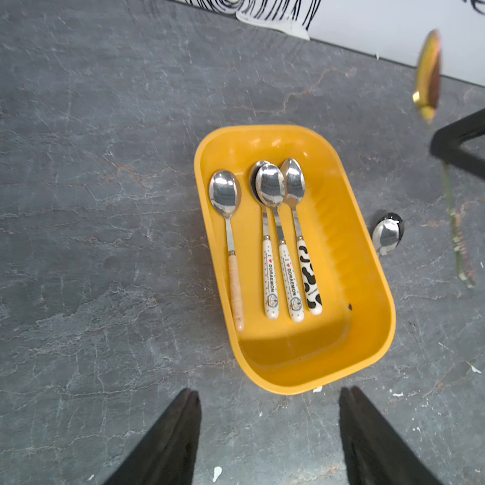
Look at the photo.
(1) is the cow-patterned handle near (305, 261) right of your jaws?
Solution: Yes.
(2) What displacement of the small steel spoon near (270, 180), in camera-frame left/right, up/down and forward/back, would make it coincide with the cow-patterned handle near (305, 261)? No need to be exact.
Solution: Right by 2 inches, then down by 4 inches, then back by 0 inches.
